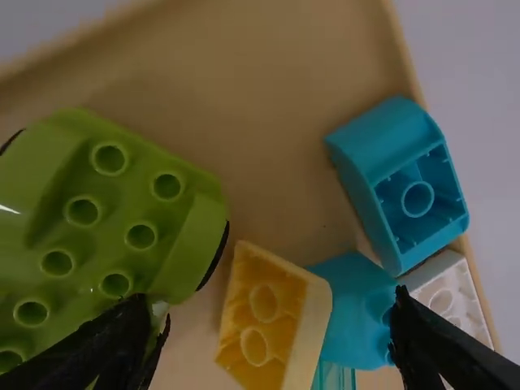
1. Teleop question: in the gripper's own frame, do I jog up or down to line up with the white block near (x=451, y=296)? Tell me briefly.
It's down.
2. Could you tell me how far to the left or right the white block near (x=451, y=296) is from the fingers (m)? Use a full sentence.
Laterally, the white block near (x=451, y=296) lies away from the gripper tips by 0.081 m right.
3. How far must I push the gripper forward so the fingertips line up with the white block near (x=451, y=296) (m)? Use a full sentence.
For the fingertips to be even with the white block near (x=451, y=296), the arm must advance 0.036 m.
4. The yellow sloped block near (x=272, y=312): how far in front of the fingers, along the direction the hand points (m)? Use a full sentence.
The yellow sloped block near (x=272, y=312) lies ahead of the gripper tips, along the gripper axis, by 0.009 m.
